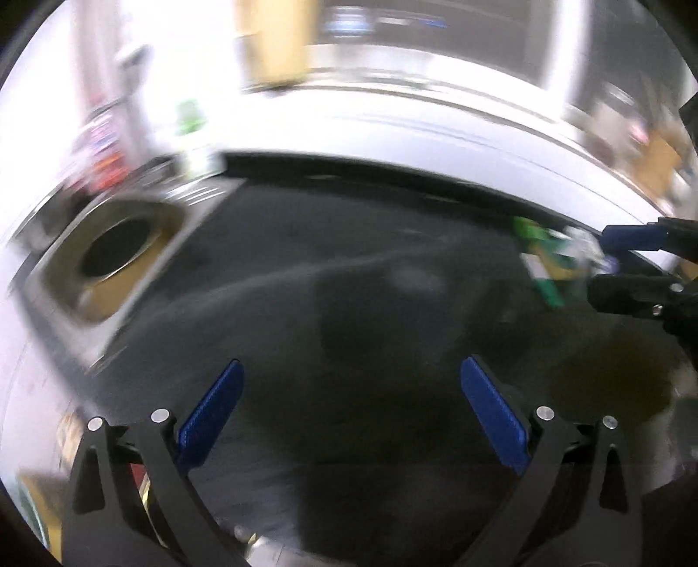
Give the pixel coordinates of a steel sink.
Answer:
[48, 266]

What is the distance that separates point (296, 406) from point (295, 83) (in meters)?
0.462

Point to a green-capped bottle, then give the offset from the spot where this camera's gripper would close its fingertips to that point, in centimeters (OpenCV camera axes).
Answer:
[192, 118], offset (-30.4, -35.3, 24.8)

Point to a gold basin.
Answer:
(117, 252)

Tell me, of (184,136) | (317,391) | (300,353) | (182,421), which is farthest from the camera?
(184,136)

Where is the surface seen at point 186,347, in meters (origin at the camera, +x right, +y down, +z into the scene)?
(-0.173, 0.068, 0.238)

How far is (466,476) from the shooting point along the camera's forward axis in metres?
0.172

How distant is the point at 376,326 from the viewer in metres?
0.270

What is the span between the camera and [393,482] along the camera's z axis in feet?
0.566

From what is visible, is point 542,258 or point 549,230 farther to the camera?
point 549,230

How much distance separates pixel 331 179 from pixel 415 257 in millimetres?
230

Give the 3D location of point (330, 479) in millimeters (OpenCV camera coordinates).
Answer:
(-16, 158, 173)

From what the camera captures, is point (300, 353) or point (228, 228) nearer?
point (300, 353)

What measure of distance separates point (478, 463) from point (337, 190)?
428mm

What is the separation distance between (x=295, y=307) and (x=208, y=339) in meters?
0.102

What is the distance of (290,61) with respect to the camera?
316 millimetres

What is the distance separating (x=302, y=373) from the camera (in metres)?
0.234

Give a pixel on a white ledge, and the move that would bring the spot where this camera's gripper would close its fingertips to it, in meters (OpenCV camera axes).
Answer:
[436, 130], offset (0.138, -0.276, 0.229)

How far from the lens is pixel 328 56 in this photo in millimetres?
338

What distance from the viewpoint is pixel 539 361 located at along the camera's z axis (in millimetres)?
242

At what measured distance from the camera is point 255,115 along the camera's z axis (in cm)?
40.2
